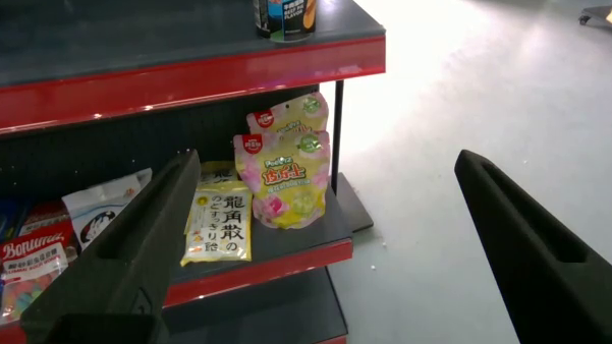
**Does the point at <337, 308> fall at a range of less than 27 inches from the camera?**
no

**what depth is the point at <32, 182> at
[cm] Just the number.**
74.3

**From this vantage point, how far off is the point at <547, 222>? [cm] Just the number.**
8.8

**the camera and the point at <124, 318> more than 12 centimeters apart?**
no

